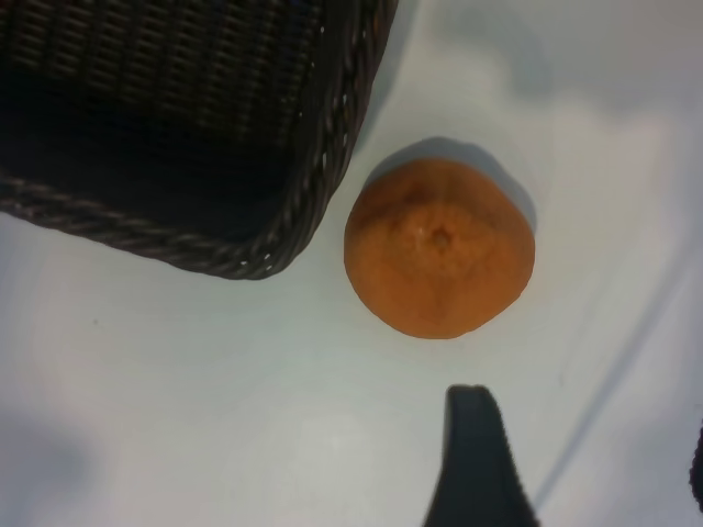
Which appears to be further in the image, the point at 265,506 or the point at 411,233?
the point at 265,506

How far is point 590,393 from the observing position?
324 millimetres

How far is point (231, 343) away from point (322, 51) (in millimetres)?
177

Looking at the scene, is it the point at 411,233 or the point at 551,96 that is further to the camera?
the point at 551,96

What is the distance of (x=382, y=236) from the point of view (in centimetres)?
28.0

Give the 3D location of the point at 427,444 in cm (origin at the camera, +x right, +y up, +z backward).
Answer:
(4.3, -11.5, -33.6)

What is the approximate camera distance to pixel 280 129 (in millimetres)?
327

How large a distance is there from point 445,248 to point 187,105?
17.6cm

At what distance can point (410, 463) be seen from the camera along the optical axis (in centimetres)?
33.8

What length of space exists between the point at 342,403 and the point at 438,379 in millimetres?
59

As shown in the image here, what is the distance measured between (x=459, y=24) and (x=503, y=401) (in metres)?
0.216

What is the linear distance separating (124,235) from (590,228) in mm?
243

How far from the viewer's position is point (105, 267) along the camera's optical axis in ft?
1.127

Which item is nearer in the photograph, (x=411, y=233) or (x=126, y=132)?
(x=411, y=233)

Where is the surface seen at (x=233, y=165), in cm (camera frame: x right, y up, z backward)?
(-7.1, 5.0, -33.0)

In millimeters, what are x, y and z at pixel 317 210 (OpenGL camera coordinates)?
(-16, 18, -244)

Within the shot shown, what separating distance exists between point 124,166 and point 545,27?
9.63 inches

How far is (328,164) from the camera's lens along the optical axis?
24.2cm

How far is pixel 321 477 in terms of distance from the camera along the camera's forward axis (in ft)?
1.126

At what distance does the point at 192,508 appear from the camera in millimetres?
352

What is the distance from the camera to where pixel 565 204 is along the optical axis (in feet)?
1.042
